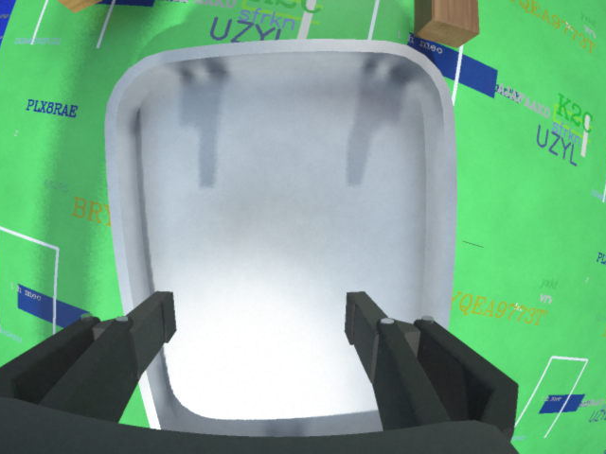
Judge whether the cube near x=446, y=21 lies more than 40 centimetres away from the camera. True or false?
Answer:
False
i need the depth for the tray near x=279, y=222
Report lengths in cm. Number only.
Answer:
21.9
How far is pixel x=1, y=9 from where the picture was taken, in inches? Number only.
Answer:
32.2
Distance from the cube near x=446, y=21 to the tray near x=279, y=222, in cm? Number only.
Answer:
16.6
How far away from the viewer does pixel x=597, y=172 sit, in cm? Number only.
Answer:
23.5
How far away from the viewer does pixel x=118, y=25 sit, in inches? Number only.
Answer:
7.6
